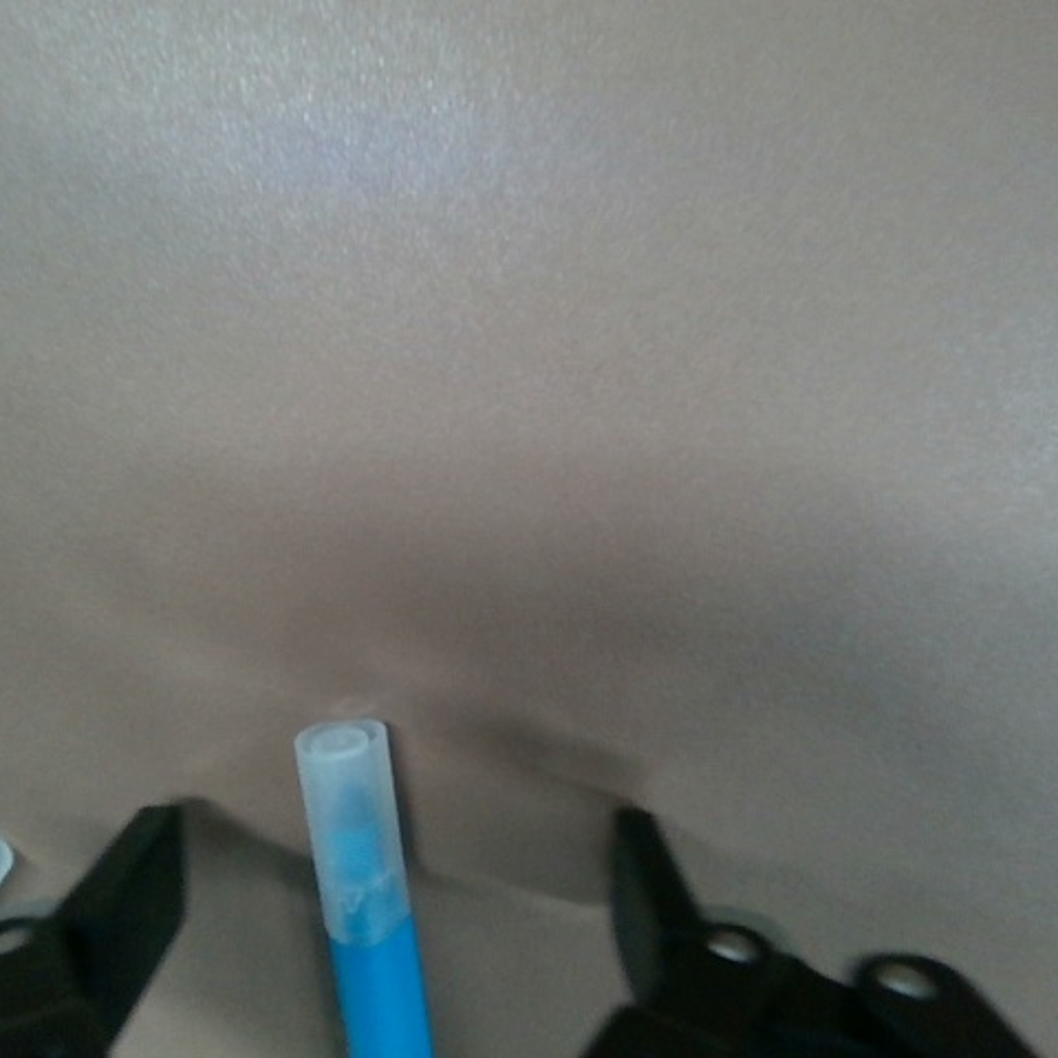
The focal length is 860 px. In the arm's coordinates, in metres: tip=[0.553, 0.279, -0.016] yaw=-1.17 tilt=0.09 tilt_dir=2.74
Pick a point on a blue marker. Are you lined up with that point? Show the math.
Blue marker: pixel (347, 765)
Where the gripper would land: (405, 842)
Error right in the image ≈ -0.008 m
Error up in the image ≈ 0.023 m
Image right, in the arm's axes = (cos(yaw), sin(yaw)) = (cos(-1.17), sin(-1.17)) = (0.390, -0.921)
Image up, in the arm's axes = (-sin(yaw), cos(yaw)) = (0.921, 0.390)
Move = error right * image right + error up * image up = -0.008 * (0.390, -0.921) + 0.023 * (0.921, 0.390) = (0.018, 0.016) m
Goal = tip + move = (0.553, 0.279) + (0.018, 0.016) = (0.571, 0.295) m
Length of the move = sqrt(0.018^2 + 0.016^2) = 0.024 m
Lined up (within 0.02 m)? 0.024 >= 0.02, so no
